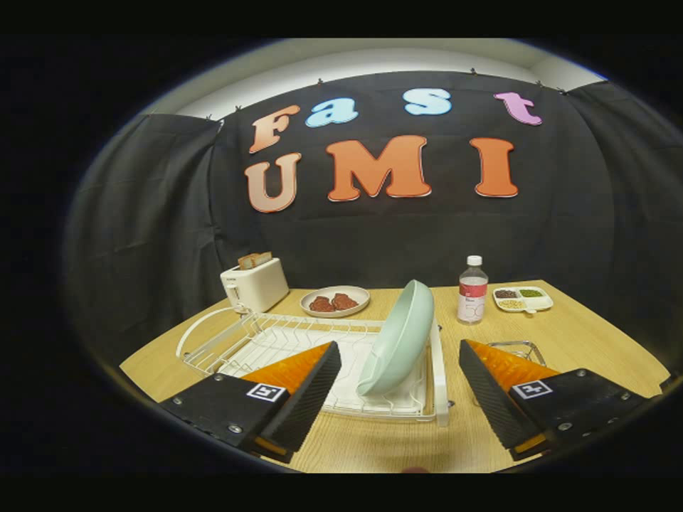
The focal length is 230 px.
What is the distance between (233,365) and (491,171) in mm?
935

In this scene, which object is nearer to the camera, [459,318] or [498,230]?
[459,318]

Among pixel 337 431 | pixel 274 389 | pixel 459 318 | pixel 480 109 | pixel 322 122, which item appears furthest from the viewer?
pixel 322 122

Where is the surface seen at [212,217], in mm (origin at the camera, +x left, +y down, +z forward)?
(643, -217, 1005)

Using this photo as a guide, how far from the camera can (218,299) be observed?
41.25 inches

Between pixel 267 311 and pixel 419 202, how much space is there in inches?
24.46

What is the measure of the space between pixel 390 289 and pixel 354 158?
534 millimetres

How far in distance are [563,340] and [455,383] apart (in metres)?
0.253

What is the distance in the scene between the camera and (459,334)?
0.410m

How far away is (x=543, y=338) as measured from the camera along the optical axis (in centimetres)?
30.1

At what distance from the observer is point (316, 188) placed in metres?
0.818

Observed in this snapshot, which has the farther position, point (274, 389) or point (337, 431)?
point (337, 431)

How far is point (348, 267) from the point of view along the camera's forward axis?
83.8 cm

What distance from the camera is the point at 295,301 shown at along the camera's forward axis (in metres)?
0.736

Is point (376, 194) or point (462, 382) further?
point (376, 194)

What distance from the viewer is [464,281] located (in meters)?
0.423

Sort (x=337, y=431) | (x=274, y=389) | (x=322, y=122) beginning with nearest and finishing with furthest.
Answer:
(x=274, y=389) < (x=337, y=431) < (x=322, y=122)

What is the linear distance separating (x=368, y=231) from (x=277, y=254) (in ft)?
1.278

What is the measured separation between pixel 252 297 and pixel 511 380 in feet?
2.134

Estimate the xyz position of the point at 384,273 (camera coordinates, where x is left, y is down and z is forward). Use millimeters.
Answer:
(-148, 69, 797)

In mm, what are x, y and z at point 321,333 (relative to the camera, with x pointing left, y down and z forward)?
(49, 196, 491)

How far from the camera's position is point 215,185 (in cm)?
98.1

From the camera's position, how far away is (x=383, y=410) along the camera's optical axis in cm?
23.9
